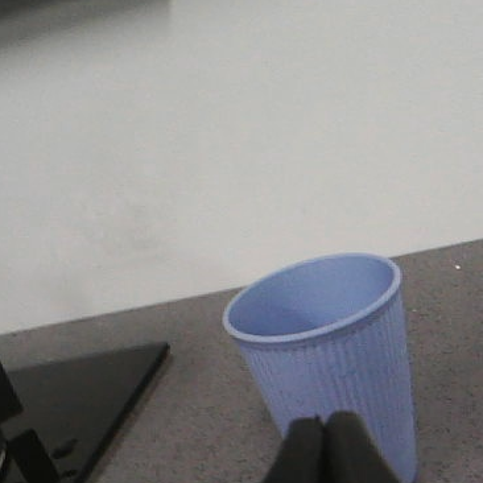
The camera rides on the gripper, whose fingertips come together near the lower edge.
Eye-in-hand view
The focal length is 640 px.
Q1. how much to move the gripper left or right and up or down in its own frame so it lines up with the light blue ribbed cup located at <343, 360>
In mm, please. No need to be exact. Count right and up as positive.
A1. 7, -48

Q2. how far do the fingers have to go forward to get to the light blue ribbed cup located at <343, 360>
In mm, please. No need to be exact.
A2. 134

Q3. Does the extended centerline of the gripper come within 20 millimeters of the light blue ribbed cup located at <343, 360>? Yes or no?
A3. no

